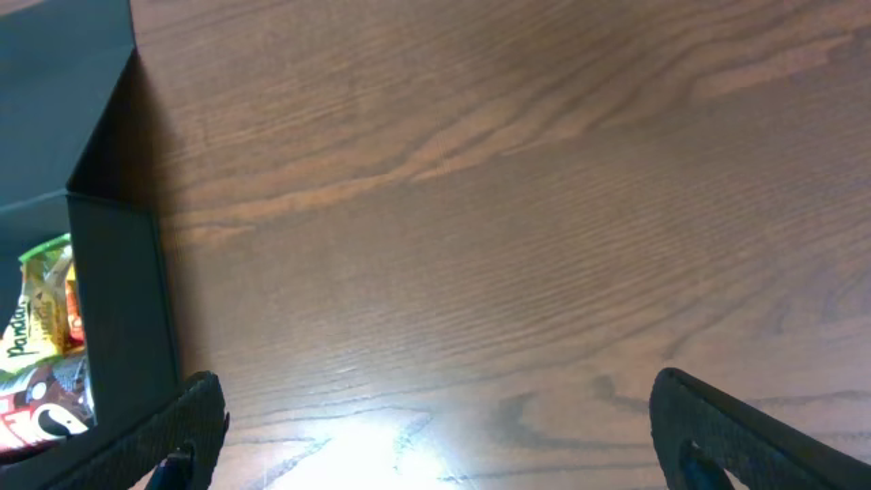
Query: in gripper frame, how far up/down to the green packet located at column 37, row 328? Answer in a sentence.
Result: It's 124 mm down in the gripper's frame.
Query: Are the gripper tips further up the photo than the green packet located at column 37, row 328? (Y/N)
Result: N.
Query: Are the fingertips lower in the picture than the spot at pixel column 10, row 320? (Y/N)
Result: Y.
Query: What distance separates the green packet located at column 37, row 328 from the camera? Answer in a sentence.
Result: I'd estimate 328 mm.
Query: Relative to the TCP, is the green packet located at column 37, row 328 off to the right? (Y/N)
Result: N.
